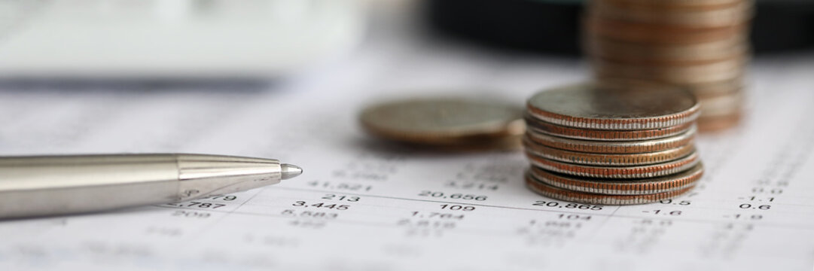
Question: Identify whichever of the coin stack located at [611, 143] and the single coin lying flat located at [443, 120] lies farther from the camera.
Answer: the single coin lying flat

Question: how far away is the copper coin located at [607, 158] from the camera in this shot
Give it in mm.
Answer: about 194 mm

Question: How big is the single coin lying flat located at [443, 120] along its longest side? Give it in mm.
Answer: about 26 mm

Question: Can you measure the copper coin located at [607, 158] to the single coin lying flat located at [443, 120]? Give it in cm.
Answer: about 4.1 cm

